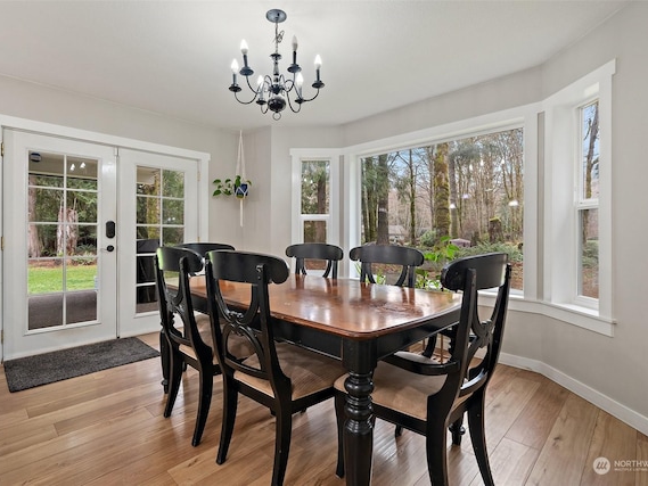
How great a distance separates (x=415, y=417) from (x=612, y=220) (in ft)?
6.07

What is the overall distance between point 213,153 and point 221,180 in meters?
0.35

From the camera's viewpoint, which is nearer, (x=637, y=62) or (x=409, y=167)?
(x=637, y=62)

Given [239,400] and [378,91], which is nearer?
[239,400]

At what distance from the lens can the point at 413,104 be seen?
3.55 m

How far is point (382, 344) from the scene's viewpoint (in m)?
1.27

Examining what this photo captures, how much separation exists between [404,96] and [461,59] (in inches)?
28.8

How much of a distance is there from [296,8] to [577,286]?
2.75 m

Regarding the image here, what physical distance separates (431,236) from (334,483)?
2.60 m

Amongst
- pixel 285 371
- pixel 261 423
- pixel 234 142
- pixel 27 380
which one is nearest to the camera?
pixel 285 371

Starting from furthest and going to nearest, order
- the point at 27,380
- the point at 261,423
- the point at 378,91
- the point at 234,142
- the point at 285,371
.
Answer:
the point at 234,142 > the point at 378,91 > the point at 27,380 > the point at 261,423 > the point at 285,371

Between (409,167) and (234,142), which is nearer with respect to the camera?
(409,167)

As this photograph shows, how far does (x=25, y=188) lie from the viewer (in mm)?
2963

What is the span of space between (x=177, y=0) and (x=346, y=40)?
3.58 ft

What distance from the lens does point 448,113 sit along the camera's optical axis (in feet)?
10.9

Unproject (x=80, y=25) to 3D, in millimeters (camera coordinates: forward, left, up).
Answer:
(2155, 1563, 1393)

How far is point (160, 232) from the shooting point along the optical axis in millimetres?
3849

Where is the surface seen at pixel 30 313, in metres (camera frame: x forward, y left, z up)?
(3.01, 2.64, -0.63)

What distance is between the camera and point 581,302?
8.51ft

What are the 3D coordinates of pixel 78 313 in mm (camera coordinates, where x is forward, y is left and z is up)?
(3276, 2400, -688)

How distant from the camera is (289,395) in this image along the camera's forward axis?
142 centimetres

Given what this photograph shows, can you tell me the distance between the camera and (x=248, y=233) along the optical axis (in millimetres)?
4493

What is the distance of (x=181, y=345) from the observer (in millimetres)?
2024
